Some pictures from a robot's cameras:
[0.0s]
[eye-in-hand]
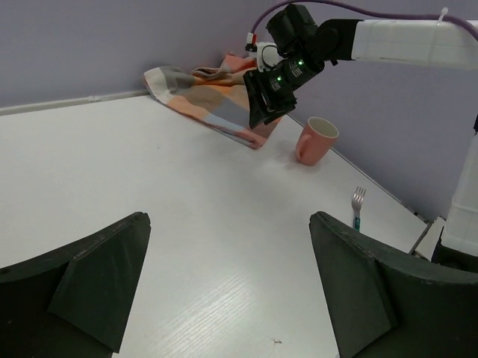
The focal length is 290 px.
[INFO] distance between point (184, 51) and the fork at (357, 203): 58.8 cm
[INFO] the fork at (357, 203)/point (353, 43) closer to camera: Point (353, 43)
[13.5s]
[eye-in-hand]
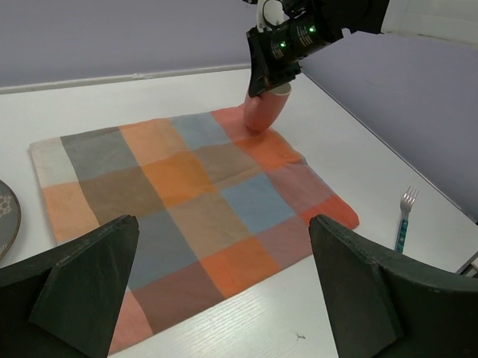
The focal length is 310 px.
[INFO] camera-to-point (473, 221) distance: 69.1 cm
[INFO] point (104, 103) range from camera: 63.0 cm
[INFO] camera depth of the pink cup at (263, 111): 61.2 cm
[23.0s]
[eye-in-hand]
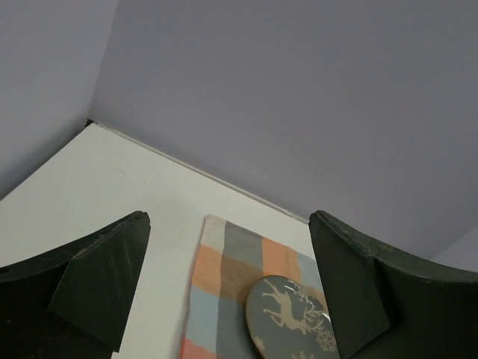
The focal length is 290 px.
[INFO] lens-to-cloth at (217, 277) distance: 55.4 cm
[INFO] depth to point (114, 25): 63.0 cm
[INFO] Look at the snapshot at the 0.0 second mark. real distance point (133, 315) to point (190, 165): 31.1 cm
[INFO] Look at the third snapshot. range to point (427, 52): 63.7 cm
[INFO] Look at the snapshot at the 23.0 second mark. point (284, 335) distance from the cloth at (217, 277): 16.2 cm
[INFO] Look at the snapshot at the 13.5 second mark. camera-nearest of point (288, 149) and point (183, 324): Point (183, 324)
